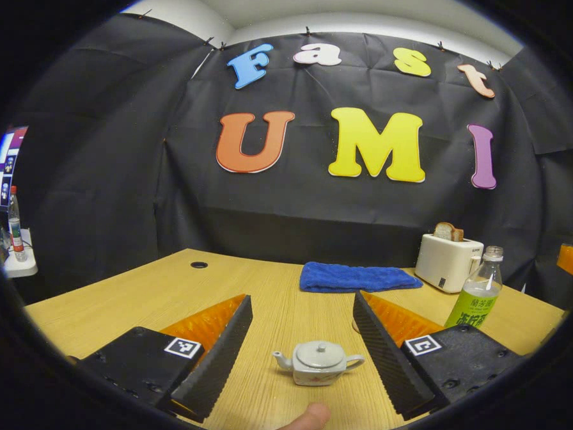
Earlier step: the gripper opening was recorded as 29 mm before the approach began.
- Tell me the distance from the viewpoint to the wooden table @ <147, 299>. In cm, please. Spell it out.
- thirty-one centimetres
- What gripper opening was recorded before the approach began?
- It was 29 mm.
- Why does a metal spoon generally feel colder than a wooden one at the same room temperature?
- Metal conducts heat away from the skin more rapidly than wood does.
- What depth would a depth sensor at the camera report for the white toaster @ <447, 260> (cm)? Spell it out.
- forty centimetres
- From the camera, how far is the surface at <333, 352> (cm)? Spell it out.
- seventeen centimetres
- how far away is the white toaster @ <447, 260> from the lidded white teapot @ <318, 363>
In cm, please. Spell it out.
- forty-six centimetres
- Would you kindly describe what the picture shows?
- The picture shows a wide-angle view of a gripper over a wooden table holding a small teapot, a blue cloth, a toaster with bread and a bottle, in front of a black backdrop with colourful letters.
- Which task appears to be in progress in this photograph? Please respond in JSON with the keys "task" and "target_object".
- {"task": "positioning an open gripper, apparently to grasp an object", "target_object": "small white teapot"}
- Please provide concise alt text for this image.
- A two-fingered gripper is poised around a small white teapot on a wooden table, with colourful letters on a black backdrop.
